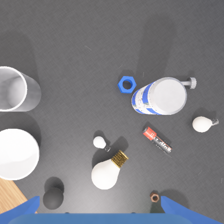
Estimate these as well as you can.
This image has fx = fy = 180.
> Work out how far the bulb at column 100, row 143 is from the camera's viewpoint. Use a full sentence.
The estimated depth of the bulb at column 100, row 143 from the camera is 36.2 cm.
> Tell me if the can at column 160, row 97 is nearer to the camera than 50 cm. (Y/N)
Y
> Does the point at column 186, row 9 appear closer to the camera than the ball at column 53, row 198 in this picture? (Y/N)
N
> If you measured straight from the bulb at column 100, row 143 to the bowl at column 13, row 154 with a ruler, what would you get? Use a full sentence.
The bulb at column 100, row 143 and the bowl at column 13, row 154 sit about 18.1 cm from each other.
